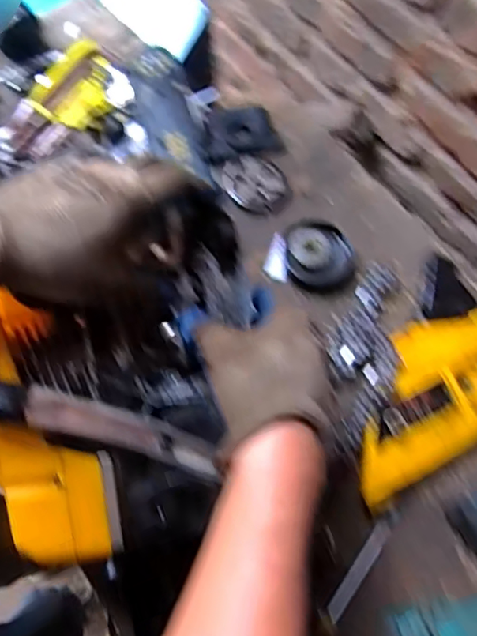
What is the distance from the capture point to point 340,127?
798 millimetres

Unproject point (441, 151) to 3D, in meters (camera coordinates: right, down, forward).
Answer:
(0.270, -0.222, 0.767)

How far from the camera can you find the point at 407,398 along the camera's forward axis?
20.18 inches

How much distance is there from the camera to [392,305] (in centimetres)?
58.9

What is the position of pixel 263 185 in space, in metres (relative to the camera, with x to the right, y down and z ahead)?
(0.027, -0.146, 0.615)

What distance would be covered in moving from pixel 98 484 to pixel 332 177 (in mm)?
433

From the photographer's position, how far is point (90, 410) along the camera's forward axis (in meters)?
0.337

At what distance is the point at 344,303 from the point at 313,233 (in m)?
0.079

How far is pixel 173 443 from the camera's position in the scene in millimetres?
370

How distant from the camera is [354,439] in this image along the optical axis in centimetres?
50.4

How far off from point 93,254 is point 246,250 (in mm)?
318

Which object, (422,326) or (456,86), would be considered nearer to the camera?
(422,326)

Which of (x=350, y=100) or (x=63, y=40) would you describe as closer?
(x=63, y=40)

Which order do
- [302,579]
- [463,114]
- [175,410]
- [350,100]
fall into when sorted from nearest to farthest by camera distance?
[302,579]
[175,410]
[463,114]
[350,100]

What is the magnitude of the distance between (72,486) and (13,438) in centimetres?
4.8

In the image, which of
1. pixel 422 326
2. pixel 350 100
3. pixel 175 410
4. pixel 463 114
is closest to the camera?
pixel 175 410

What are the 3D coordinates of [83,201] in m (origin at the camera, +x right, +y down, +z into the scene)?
(-0.092, -0.069, 0.321)

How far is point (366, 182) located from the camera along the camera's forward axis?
0.623 m

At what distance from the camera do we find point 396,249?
0.594 m

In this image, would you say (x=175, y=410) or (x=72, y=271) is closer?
(x=72, y=271)

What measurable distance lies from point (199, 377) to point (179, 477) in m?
0.073

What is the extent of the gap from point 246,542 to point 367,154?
68.5 centimetres

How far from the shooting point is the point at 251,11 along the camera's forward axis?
89.3 centimetres
